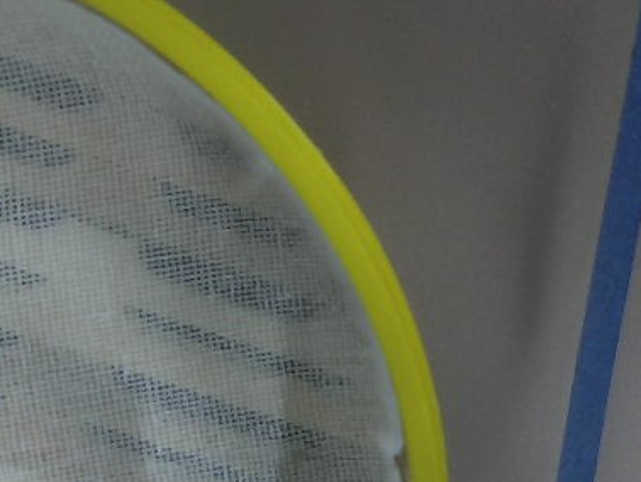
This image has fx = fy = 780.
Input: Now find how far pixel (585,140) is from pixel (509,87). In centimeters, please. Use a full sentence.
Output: The distance separating pixel (509,87) and pixel (585,140) is roughly 2.3 centimeters.
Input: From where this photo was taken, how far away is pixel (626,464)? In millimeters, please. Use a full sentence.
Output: The camera is separated from pixel (626,464) by 200 millimeters.
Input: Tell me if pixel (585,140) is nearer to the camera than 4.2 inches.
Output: No
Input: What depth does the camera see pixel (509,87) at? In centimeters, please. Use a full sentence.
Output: Measured from the camera, pixel (509,87) is 19.3 centimeters away.
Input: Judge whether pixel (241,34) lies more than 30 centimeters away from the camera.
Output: No
